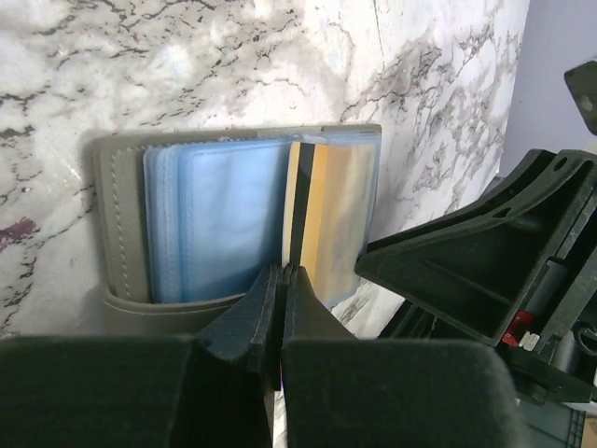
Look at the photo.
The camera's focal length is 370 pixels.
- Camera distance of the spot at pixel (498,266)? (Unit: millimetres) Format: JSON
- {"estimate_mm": 178}
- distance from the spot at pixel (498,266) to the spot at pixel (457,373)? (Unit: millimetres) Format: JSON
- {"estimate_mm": 168}
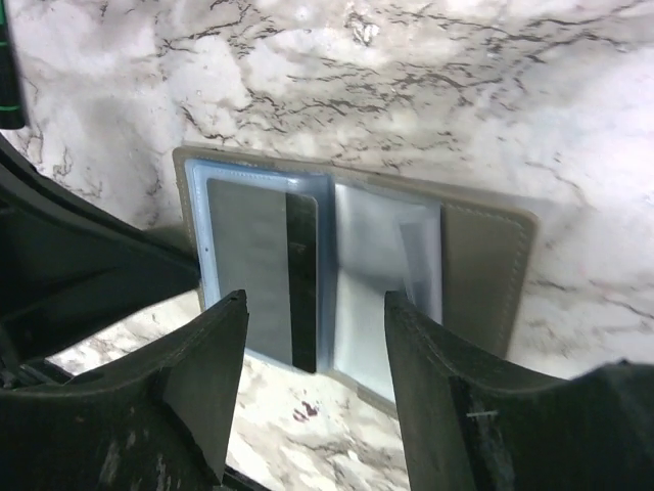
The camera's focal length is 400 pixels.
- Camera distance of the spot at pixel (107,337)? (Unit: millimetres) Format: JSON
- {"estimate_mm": 306}
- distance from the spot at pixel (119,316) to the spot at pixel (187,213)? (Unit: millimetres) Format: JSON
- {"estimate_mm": 60}
